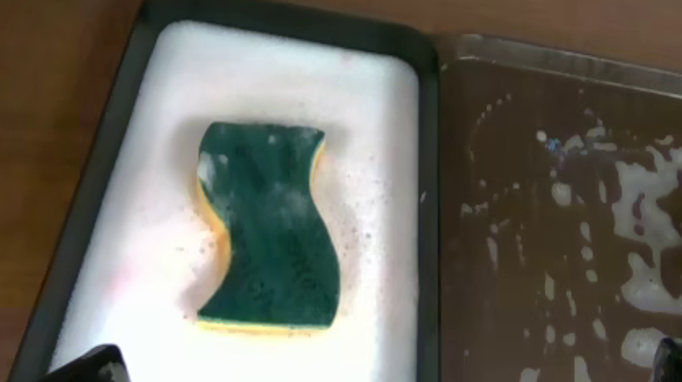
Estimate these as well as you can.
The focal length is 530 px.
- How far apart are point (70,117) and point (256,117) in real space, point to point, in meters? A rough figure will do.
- A straight line from point (70,117) to point (256,117) would be 0.11 m long.
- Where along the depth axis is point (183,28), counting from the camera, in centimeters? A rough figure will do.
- Measured from the camera, point (183,28) is 36 cm away.
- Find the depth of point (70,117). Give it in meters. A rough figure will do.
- The depth of point (70,117) is 0.33 m.
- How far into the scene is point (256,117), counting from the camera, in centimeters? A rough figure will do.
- The camera is separated from point (256,117) by 34 cm.
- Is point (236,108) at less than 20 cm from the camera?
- Nope.
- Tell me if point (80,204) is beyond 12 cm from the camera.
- Yep.
